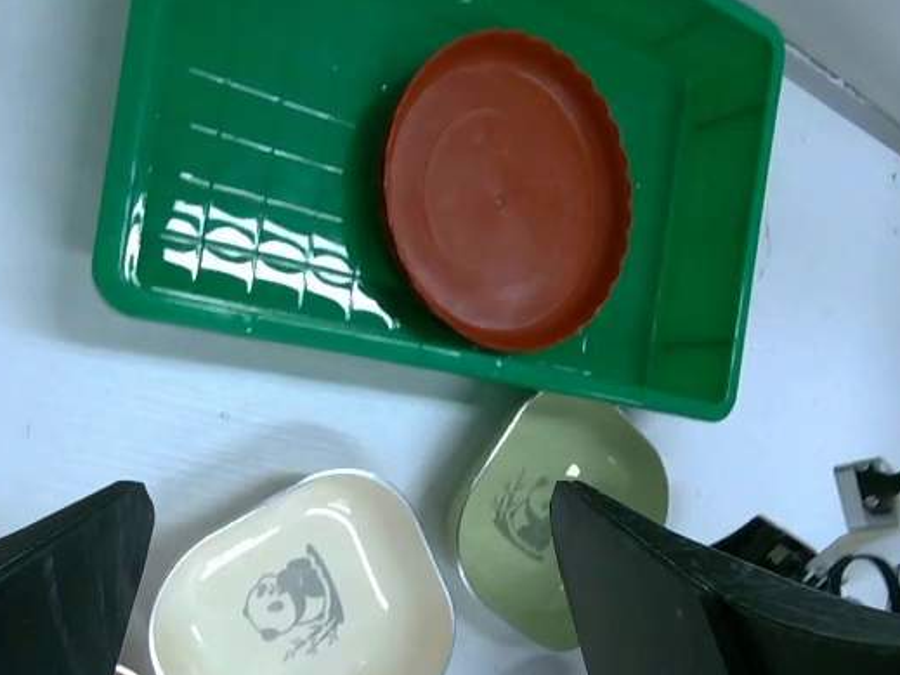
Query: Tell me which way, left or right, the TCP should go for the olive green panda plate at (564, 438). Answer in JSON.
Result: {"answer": "right"}
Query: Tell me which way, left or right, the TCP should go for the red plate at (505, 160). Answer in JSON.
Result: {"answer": "right"}
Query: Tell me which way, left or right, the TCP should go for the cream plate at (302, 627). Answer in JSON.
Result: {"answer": "left"}
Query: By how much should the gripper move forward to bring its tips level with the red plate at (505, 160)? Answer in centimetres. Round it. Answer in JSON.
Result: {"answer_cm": 28}
